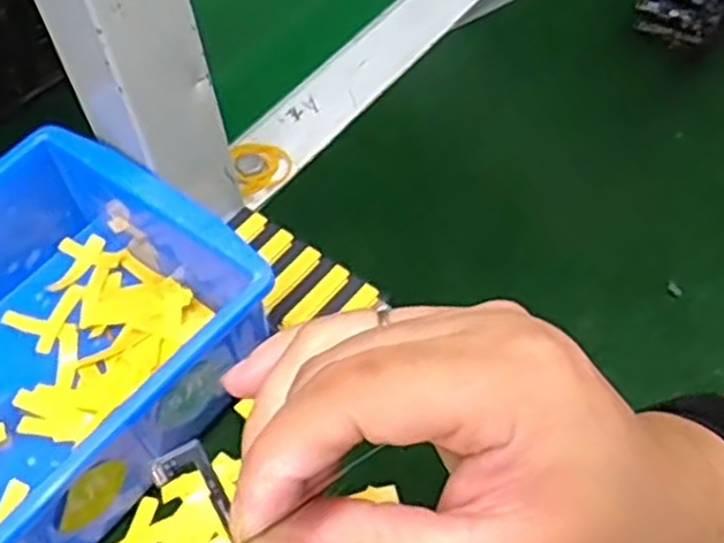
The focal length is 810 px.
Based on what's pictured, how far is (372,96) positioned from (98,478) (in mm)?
252

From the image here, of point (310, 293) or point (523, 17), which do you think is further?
point (523, 17)

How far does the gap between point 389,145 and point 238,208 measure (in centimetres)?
8.7

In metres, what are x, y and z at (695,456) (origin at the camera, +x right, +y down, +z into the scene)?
(0.084, 0.046, 0.199)

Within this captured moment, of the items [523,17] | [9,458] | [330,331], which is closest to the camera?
[330,331]

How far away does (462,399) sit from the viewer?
0.532 ft

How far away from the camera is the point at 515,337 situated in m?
0.17

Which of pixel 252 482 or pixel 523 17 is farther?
pixel 523 17

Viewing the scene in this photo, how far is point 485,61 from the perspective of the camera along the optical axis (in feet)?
1.47

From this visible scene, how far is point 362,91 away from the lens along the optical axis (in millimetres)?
448

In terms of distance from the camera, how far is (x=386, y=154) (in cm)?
41.4

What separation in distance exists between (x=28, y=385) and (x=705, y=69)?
37.4 cm

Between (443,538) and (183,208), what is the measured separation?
19.0 cm

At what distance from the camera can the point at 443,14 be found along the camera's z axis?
0.48m

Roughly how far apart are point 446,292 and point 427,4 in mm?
209

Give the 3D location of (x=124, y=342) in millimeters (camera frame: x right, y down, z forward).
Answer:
(-100, 30, 346)

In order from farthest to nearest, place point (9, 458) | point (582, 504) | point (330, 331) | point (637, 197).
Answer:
point (637, 197) > point (9, 458) > point (330, 331) > point (582, 504)

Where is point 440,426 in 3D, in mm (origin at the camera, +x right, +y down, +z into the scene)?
(16, 31, 163)

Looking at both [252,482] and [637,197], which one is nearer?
[252,482]

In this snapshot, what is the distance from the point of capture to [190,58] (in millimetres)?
320

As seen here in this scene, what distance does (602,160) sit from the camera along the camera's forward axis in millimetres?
403

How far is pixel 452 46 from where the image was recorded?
1.533 ft

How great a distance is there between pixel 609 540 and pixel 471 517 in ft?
0.10
